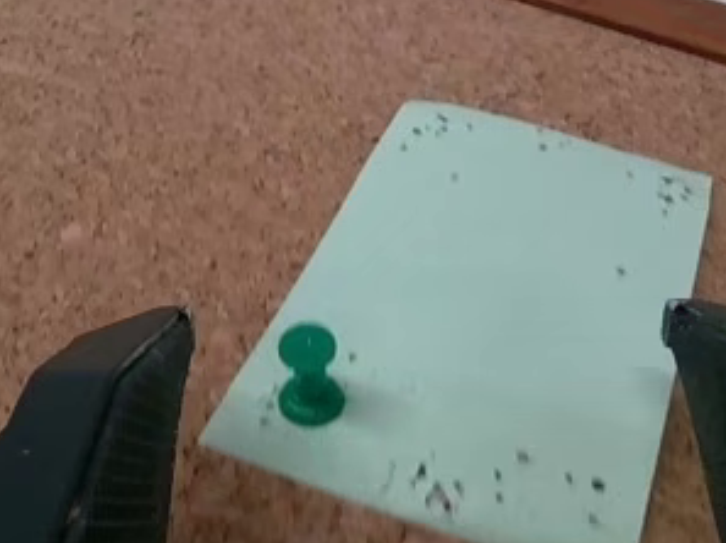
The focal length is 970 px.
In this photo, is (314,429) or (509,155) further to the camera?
(509,155)

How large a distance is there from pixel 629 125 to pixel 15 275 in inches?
3.93

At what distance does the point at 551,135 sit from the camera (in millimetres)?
157

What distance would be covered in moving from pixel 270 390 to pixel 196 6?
0.304 feet

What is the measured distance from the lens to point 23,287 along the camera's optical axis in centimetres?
12.9

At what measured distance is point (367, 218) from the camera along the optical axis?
14.2 cm

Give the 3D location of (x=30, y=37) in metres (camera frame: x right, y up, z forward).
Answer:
(-0.060, 0.042, 0.171)

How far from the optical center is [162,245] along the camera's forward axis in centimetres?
13.6

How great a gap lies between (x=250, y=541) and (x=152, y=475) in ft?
0.06

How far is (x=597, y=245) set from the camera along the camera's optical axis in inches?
5.51

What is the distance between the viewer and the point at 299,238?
138 mm

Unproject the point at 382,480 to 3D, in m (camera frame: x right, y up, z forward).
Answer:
(0.002, -0.024, 0.111)

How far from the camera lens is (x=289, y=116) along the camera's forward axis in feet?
0.52

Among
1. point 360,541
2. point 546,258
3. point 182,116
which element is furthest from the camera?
point 182,116

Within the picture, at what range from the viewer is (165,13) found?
180mm

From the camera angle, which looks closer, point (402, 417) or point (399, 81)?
point (402, 417)

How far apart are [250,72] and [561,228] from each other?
62mm

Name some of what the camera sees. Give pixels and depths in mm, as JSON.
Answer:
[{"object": "green note", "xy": [507, 331], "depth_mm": 128}]
